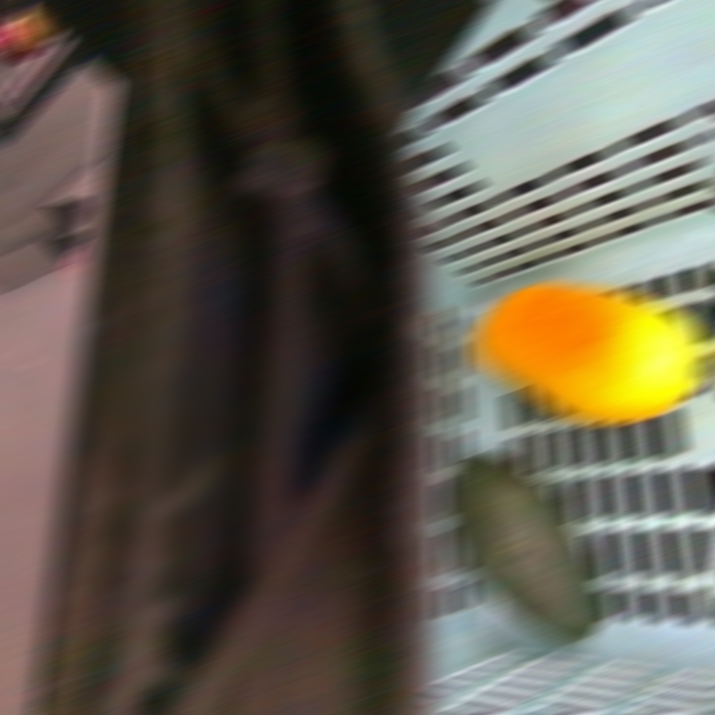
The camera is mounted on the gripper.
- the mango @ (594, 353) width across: 6.3 centimetres.
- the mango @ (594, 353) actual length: 10.6 centimetres.
